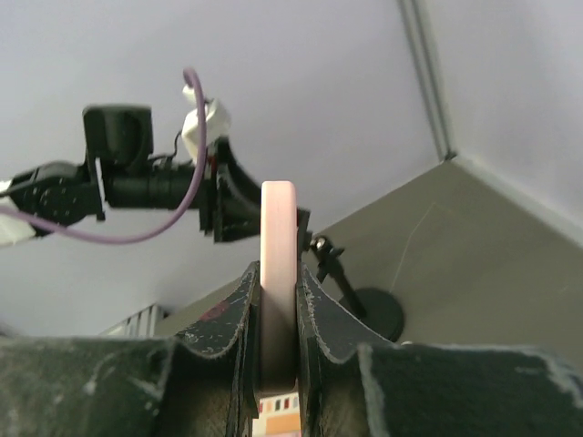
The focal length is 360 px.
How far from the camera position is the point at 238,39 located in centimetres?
57.0

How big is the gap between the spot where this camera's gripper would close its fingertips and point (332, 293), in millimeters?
478

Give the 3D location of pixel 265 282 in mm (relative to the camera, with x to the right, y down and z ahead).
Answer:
(-8, 19, 114)

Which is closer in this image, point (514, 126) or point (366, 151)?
point (514, 126)

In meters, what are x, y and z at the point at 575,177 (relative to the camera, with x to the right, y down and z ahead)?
(0.381, -0.060, 0.474)

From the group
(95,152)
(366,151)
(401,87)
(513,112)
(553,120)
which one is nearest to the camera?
(95,152)

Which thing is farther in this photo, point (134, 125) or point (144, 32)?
point (144, 32)

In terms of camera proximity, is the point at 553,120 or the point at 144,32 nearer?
the point at 553,120

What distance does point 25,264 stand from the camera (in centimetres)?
69.0

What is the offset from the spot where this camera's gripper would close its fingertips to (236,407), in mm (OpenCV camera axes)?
(-5, 10, -91)

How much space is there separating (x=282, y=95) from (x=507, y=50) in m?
0.345

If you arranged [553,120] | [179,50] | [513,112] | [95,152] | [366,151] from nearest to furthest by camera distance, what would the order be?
1. [95,152]
2. [553,120]
3. [513,112]
4. [179,50]
5. [366,151]

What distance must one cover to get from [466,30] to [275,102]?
0.320 m

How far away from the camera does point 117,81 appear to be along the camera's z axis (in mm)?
562

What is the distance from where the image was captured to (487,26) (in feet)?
1.597

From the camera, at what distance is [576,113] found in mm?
422

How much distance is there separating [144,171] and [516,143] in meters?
0.544

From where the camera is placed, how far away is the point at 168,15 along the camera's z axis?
53.2cm

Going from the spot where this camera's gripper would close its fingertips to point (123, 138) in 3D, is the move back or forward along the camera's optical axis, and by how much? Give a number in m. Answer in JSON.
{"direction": "forward", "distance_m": 0.230}

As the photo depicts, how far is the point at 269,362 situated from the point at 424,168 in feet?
2.497

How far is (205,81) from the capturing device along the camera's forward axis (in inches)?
23.32

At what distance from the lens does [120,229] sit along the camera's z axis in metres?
0.699

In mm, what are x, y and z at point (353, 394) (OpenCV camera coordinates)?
(8, 21, 43)

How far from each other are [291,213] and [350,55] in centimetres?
59.1

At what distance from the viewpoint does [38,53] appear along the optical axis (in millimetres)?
521

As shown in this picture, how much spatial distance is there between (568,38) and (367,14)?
310mm

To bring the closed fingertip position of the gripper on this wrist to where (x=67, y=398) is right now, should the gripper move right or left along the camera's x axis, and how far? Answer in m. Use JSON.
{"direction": "left", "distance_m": 0.016}
